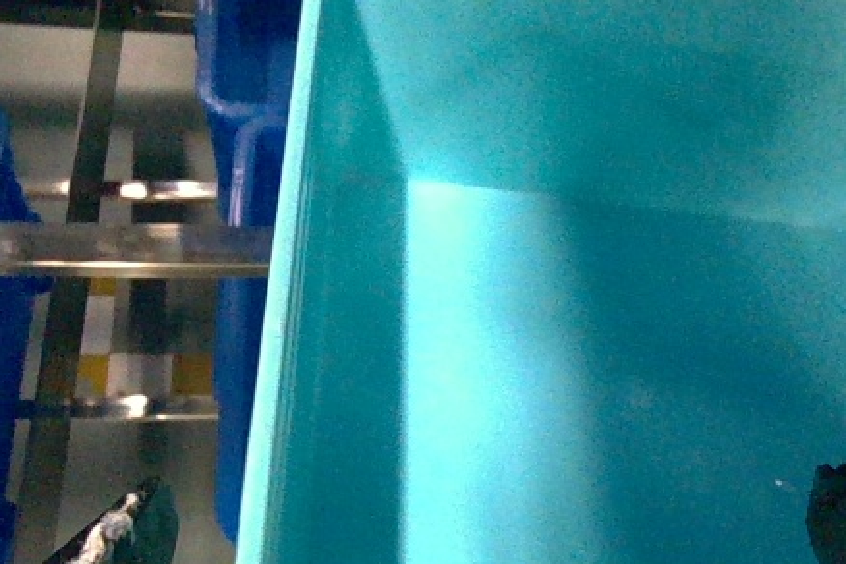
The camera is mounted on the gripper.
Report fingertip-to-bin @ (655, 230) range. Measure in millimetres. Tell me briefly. My estimate: 233 millimetres.
